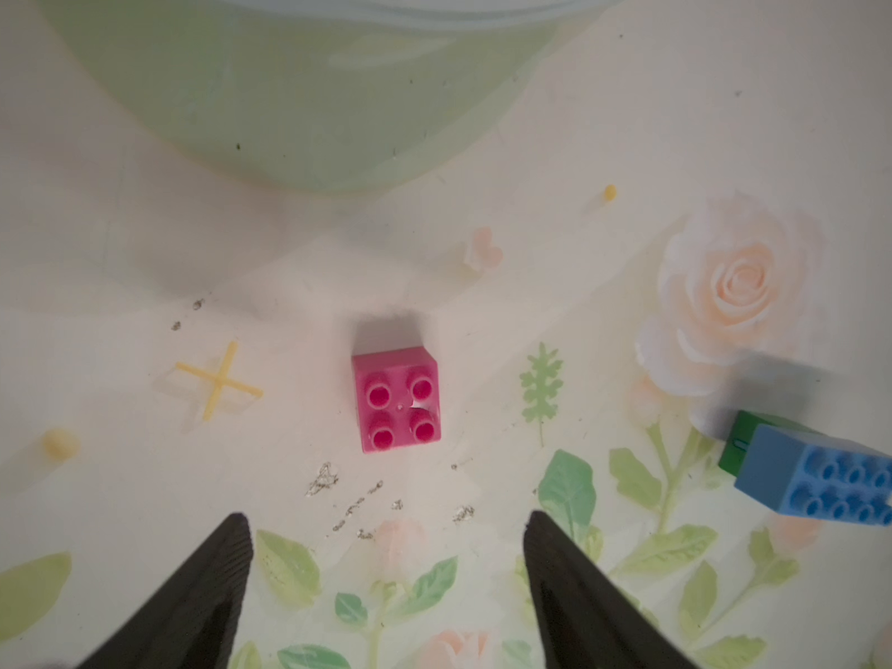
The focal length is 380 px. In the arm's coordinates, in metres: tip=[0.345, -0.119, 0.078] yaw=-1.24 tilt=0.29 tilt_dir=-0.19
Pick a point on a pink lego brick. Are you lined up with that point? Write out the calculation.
Pink lego brick: pixel (398, 398)
Spot straight below the gripper: (373, 438)
Error right in the picture ≈ 0.011 m
Error up in the picture ≈ 0.012 m
Picture right, in the arm's axes = (cos(yaw), sin(yaw)) = (cos(-1.24), sin(-1.24)) = (0.325, -0.946)
Picture up, in the arm's axes = (-sin(yaw), cos(yaw)) = (0.946, 0.325)
Move = error right × picture right + error up × picture up = 0.011 × (0.325, -0.946) + 0.012 × (0.946, 0.325) = (0.015, -0.007) m
New position = tip + move = (0.345, -0.119) + (0.015, -0.007) = (0.360, -0.126) m
Distance to move = √(0.015² + (-0.007)²) = 0.017 m
Lined up (within 0.02 m)? 0.017 < 0.02, so yes
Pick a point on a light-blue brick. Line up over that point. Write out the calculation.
Light-blue brick: pixel (818, 475)
Spot straight below the gripper: (373, 438)
Error right in the picture ≈ 0.189 m
Error up in the picture ≈ -0.026 m
Picture right, in the arm's axes = (cos(yaw), sin(yaw)) = (cos(-1.24), sin(-1.24)) = (0.325, -0.946)
Picture up, in the arm's axes = (-sin(yaw), cos(yaw)) = (0.946, 0.325)
Move = error right × picture right + error up × picture up = 0.189 × (0.325, -0.946) + (-0.026) × (0.946, 0.325) = (0.037, -0.187) m
New position = tip + move = (0.345, -0.119) + (0.037, -0.187) = (0.382, -0.306) m
Distance to move = √(0.037² + (-0.187)²) = 0.191 m
Already lined up (within 0.02 m)? 0.191 ≥ 0.02, so no
